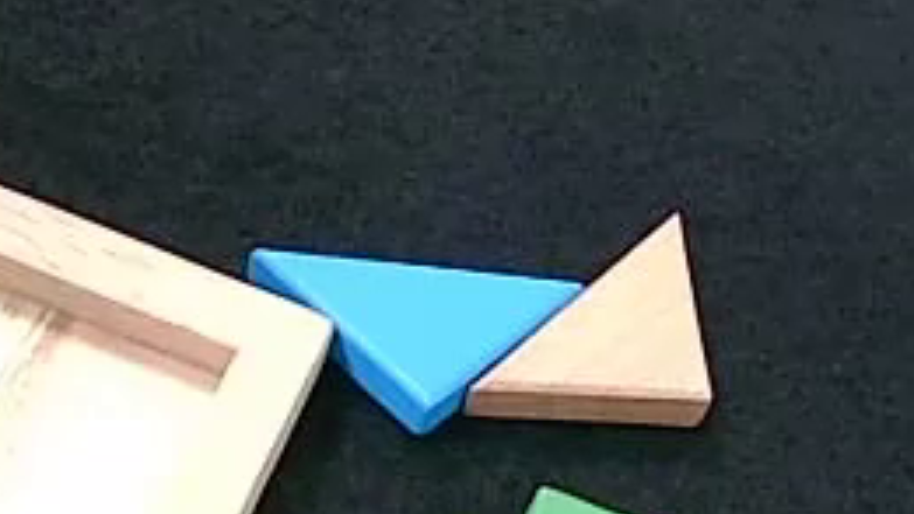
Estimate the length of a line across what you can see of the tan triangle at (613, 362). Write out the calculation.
Physical size ~ 2.2 cm
Opposite edges: (566, 309), (670, 427)
Size in the image = sqrt((670 - 566)**2 + (427 - 309)**2) = 157 px
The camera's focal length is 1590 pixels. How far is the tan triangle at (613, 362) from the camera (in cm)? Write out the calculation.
Depth = focal length * physical size / size in the image = 1590 * 2.2 / 157 = 22.3 cm
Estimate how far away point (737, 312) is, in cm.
23.4
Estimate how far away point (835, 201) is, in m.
0.251
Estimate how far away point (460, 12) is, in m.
0.249
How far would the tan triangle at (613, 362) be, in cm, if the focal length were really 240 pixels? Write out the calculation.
Depth = focal length * physical size / size in the image = 240 * 2.2 / 157 = 3.4 cm
